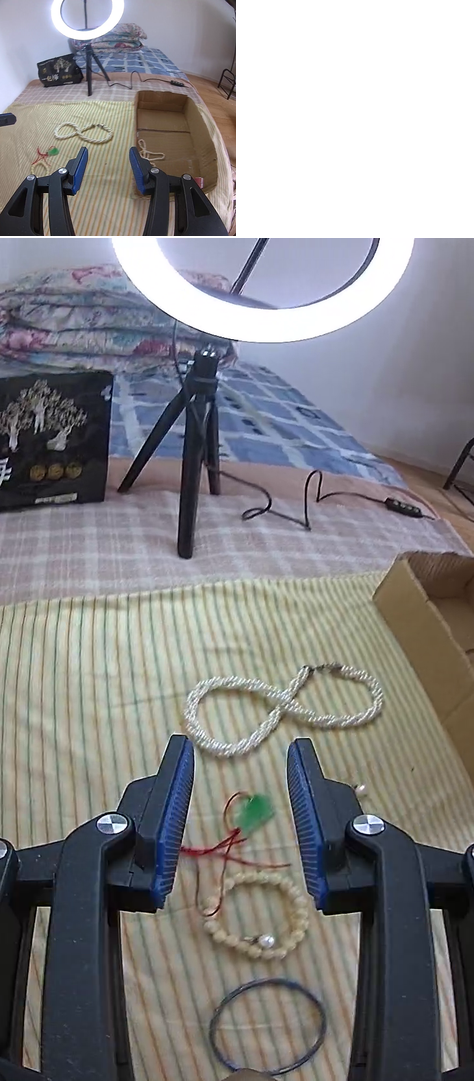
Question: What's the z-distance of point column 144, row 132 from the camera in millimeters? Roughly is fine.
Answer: 271

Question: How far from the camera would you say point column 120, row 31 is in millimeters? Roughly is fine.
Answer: 803

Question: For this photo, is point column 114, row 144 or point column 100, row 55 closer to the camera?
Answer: point column 114, row 144

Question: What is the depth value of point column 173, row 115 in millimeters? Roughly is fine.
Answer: 306

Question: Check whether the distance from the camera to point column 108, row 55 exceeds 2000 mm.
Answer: no

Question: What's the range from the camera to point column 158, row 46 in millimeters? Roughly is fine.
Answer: 1265

